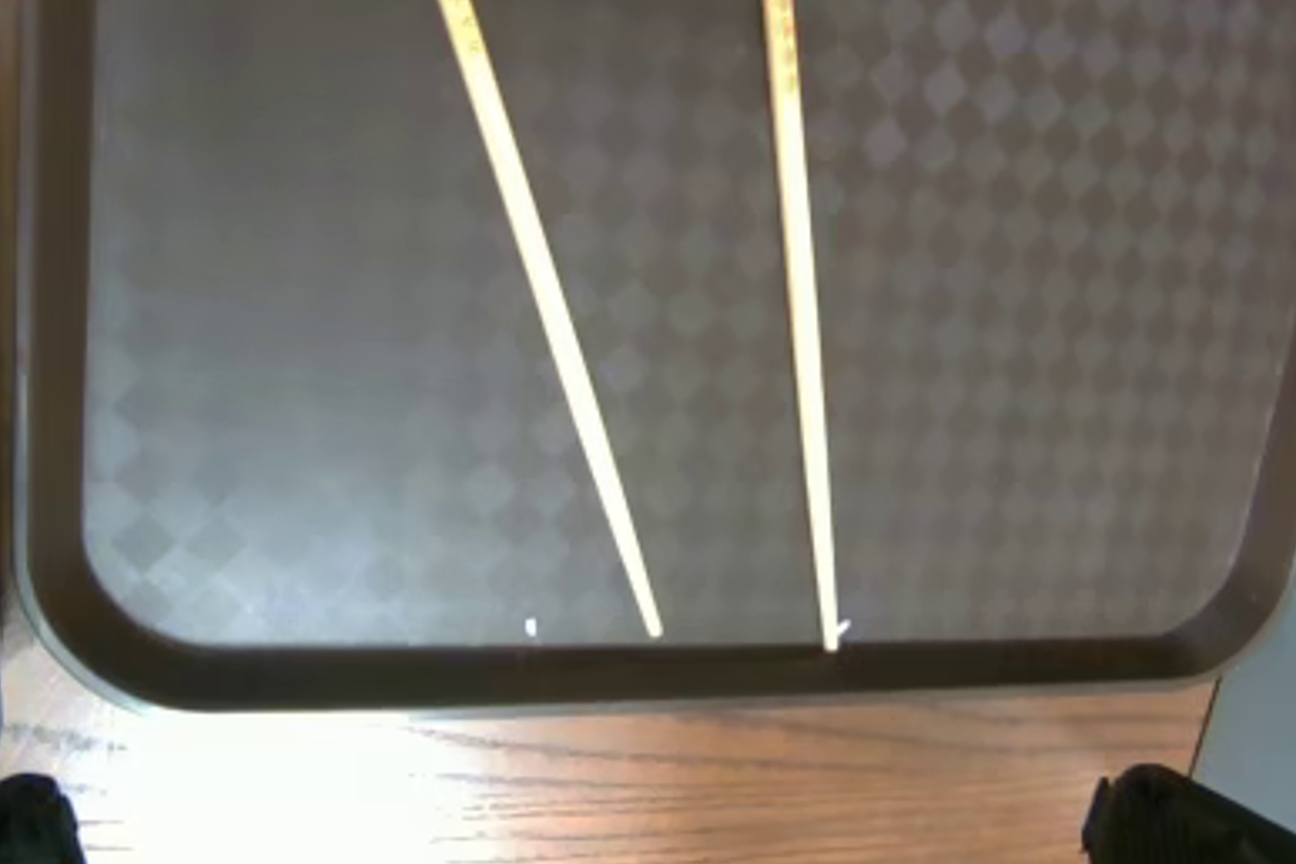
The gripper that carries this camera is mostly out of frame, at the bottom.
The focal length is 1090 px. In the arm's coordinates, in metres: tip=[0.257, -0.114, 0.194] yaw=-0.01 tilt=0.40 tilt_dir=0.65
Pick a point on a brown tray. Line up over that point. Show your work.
Brown tray: pixel (1116, 21)
Spot straight below the gripper: (327, 413)
Gap right in the picture ≈ 0.238 m
Gap up in the picture ≈ 0.110 m
Picture right, in the arm's axes = (cos(yaw), sin(yaw)) = (cos(-0.01), sin(-0.01)) = (1.000, -0.010)
Picture up, in the arm's axes = (-sin(yaw), cos(yaw)) = (0.010, 1.000)
Move = gap right * picture right + gap up * picture up = 0.238 * (1.000, -0.010) + 0.110 * (0.010, 1.000) = (0.239, 0.108) m
New position = tip + move = (0.257, -0.114) + (0.239, 0.108) = (0.496, -0.006) m
Distance to move = sqrt(0.239^2 + 0.108^2) = 0.262 m
Lined up before moving (within 0.02 m)? 0.262 >= 0.02, so no
